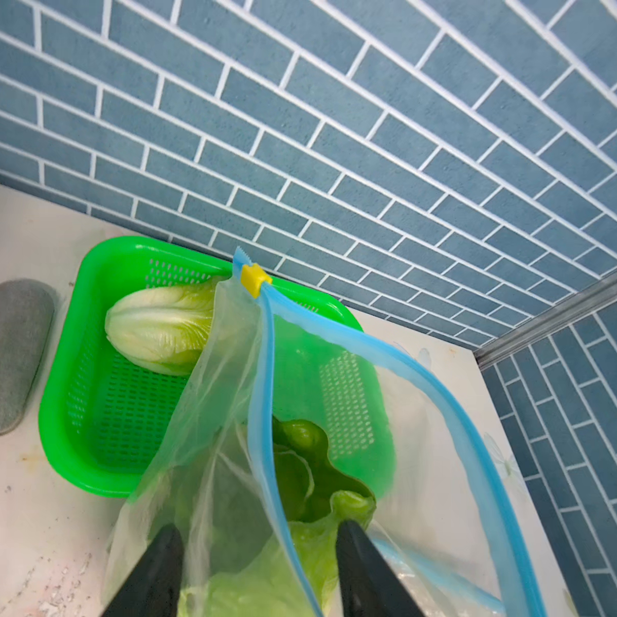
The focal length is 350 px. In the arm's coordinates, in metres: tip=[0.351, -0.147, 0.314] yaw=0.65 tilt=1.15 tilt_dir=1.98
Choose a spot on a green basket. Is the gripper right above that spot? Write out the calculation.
Green basket: at (58, 399)
Spot straight below the gripper: (103, 578)
Error right in the image ≈ -0.075 m
Error up in the image ≈ 0.110 m
Image right, in the arm's axes = (cos(yaw), sin(yaw)) = (cos(0.65), sin(0.65)) = (0.796, 0.605)
Image up, in the arm's axes = (-sin(yaw), cos(yaw)) = (-0.605, 0.796)
Move = error right × image right + error up × image up = -0.075 × (0.796, 0.605) + 0.110 × (-0.605, 0.796) = (-0.126, 0.042) m
Target = tip + move = (0.351, -0.147) + (-0.126, 0.042) = (0.225, -0.105) m
Length of the move = √((-0.126)² + 0.042²) = 0.133 m
Lined up (within 0.02 m)? 0.133 ≥ 0.02, so no
